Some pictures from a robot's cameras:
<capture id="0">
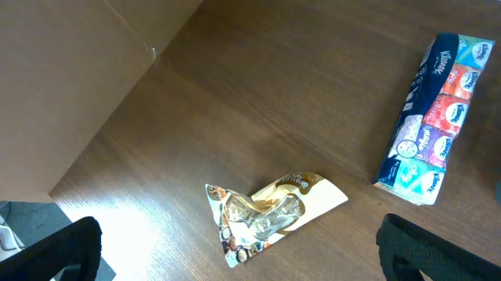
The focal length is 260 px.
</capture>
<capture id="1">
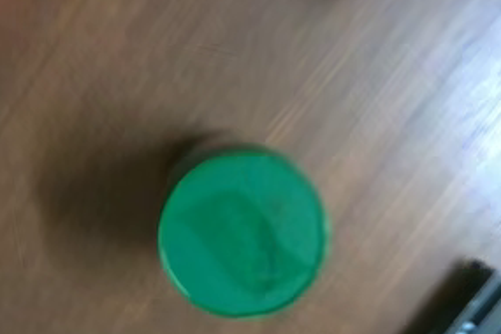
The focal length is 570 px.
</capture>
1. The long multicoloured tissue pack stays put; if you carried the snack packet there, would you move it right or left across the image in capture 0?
right
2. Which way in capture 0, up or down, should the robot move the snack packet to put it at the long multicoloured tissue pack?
up
